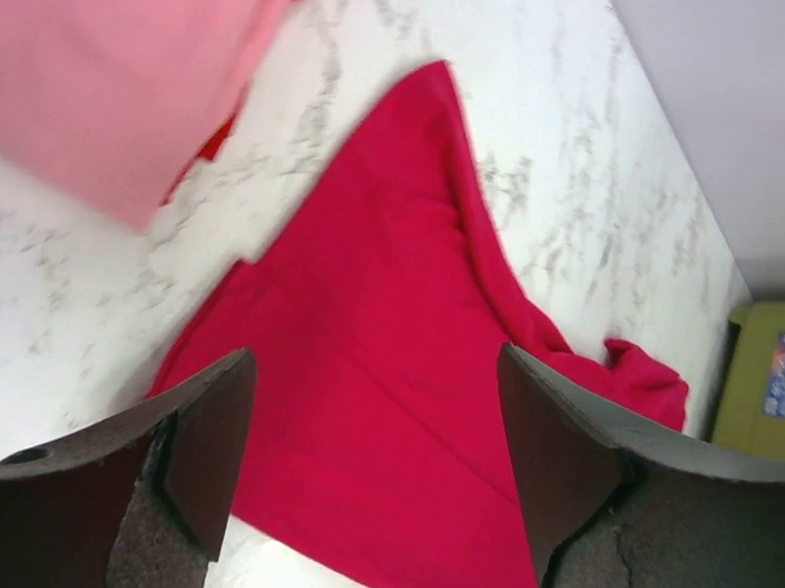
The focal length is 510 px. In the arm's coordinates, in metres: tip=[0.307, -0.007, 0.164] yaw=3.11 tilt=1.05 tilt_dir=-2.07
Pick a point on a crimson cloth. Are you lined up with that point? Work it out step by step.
Crimson cloth: at (376, 313)
Where the gripper would land if lowered vertically: (205, 332)
Gap right in the picture ≈ 0.114 m
Gap up in the picture ≈ 0.008 m
Picture right, in the arm's axes = (cos(yaw), sin(yaw)) = (cos(3.11), sin(3.11)) = (-1.000, 0.032)
Picture up, in the arm's axes = (-sin(yaw), cos(yaw)) = (-0.032, -1.000)
Move = gap right × picture right + gap up × picture up = 0.114 × (-1.000, 0.032) + 0.008 × (-0.032, -1.000) = (-0.114, -0.004) m
New position = tip + move = (0.307, -0.007) + (-0.114, -0.004) = (0.193, -0.011) m
Length of the move = √((-0.114)² + (-0.004)²) = 0.114 m
Lined up (within 0.02 m)? 0.114 ≥ 0.02, so no
